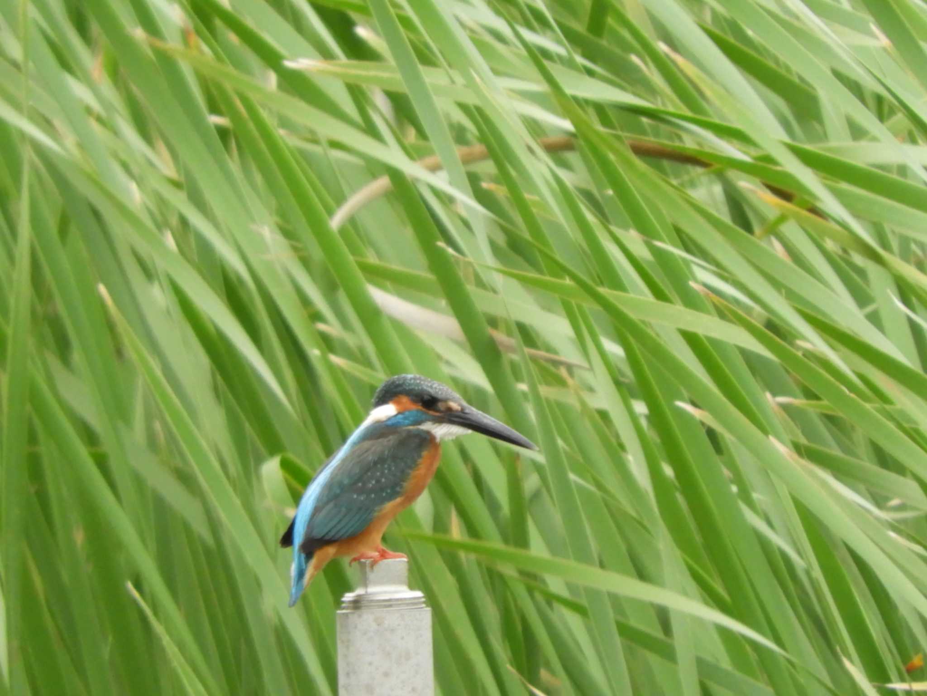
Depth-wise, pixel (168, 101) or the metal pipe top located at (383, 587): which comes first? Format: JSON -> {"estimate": "metal pipe top located at (383, 587)"}
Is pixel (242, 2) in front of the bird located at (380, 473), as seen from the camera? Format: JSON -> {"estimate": false}
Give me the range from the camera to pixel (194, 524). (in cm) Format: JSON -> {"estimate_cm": 87.8}
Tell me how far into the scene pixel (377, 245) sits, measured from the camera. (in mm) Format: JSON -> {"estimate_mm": 955}
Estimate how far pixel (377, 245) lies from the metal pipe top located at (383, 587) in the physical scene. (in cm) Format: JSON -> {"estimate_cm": 26.6}
